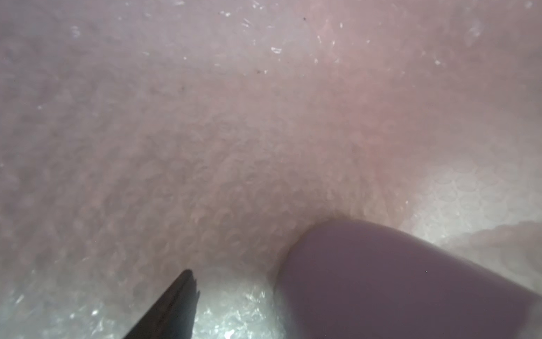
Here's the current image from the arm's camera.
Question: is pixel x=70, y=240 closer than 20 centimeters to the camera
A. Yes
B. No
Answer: A

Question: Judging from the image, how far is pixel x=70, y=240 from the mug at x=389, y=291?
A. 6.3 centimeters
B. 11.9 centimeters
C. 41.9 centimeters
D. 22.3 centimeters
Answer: B

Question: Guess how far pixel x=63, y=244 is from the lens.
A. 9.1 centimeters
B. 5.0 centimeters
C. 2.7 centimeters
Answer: A

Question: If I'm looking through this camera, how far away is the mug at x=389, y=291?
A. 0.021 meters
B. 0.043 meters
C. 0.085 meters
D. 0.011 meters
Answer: C

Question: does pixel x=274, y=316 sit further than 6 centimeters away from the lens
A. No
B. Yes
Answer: B

